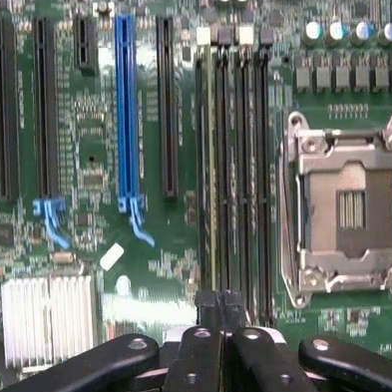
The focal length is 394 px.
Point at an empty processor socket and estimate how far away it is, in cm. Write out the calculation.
Position in the image: (353, 210)
Edges: (344, 129), (352, 290)
Size in pixels = √((352 - 344)² + (290 - 129)²) = 161 px
Actual size ≈ 8.4 cm
Depth = focal length × actual size / size in pixels = 394 × 8.4 / 161 = 20.6 cm
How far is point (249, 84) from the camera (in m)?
0.20
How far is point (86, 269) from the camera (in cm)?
20.4
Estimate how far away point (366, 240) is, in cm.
20.7
